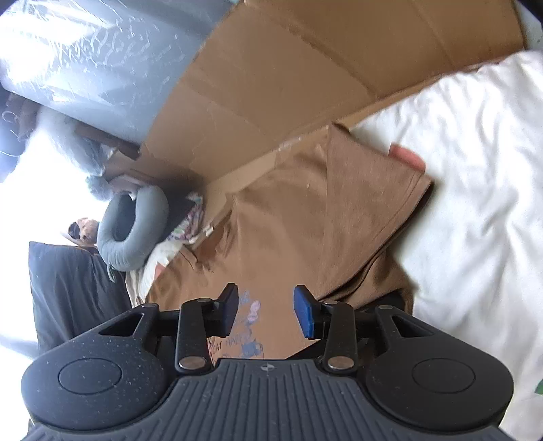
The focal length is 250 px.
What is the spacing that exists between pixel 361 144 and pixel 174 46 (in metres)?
0.331

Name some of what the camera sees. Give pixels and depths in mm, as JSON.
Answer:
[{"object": "white bedding", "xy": [475, 189], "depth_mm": 153}, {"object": "dark cushion", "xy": [74, 291], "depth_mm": 614}, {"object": "grey neck pillow", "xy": [132, 227], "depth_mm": 612}, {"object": "brown T-shirt", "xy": [305, 221], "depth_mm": 296}]

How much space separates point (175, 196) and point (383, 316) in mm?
692

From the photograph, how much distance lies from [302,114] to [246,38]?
151 millimetres

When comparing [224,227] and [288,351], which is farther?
[224,227]

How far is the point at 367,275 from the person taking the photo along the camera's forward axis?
20.4 cm

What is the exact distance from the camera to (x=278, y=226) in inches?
13.19

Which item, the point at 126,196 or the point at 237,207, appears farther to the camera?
the point at 126,196

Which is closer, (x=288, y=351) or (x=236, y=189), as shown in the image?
(x=288, y=351)

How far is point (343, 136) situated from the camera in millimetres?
279

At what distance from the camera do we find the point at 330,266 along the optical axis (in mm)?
243

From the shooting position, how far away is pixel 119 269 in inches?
24.54

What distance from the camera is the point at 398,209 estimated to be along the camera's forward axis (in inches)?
7.91

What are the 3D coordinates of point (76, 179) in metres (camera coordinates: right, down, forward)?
(-0.624, -0.156, 0.627)

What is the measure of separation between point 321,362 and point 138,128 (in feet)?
2.112

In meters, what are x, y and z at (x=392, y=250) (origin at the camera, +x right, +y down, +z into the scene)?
(0.107, 0.020, 0.205)

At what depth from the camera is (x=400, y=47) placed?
7.51 inches

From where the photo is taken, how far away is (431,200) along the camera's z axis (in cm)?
18.7
